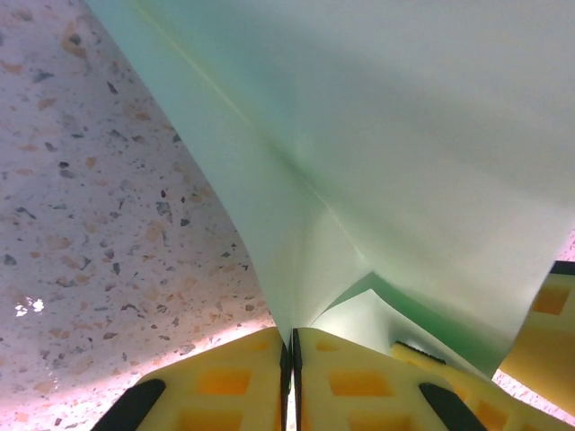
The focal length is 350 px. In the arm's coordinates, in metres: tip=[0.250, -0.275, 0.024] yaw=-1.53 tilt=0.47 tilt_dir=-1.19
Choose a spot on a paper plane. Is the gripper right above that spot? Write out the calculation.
Paper plane: at (405, 135)
Spot straight below the gripper: (272, 315)
Error right in the picture ~ 0.043 m
Error up in the picture ~ 0.051 m
Picture right, in the arm's axes = (cos(yaw), sin(yaw)) = (cos(-1.53), sin(-1.53)) = (0.041, -0.999)
Picture up, in the arm's axes = (-sin(yaw), cos(yaw)) = (0.999, 0.041)
Move = error right * picture right + error up * picture up = 0.043 * (0.041, -0.999) + 0.051 * (0.999, 0.041) = (0.053, -0.041) m
Goal = tip + move = (0.250, -0.275) + (0.053, -0.041) = (0.303, -0.316) m
Distance to move = sqrt(0.053**2 + (-0.041)**2) = 0.067 m
Lined up (within 0.02 m)? 0.067 >= 0.02, so no
